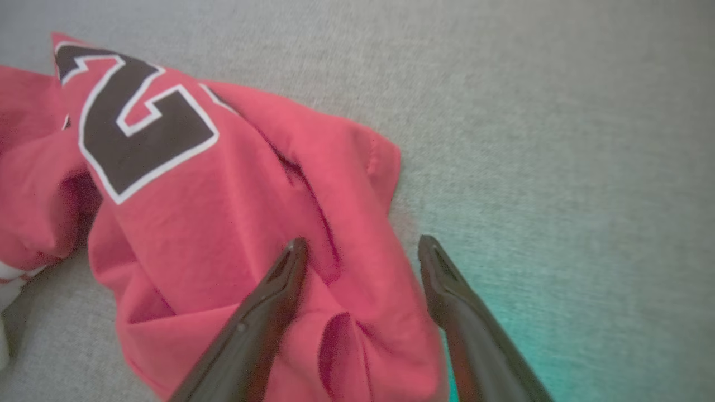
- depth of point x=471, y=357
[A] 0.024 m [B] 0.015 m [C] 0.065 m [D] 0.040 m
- C
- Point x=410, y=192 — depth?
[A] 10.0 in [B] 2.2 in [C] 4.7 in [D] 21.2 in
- C
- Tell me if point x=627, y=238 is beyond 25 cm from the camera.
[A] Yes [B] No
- B
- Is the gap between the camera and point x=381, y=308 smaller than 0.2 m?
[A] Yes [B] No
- A
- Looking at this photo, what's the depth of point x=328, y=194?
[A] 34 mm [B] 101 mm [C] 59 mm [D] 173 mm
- B
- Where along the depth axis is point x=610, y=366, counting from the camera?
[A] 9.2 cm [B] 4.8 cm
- A
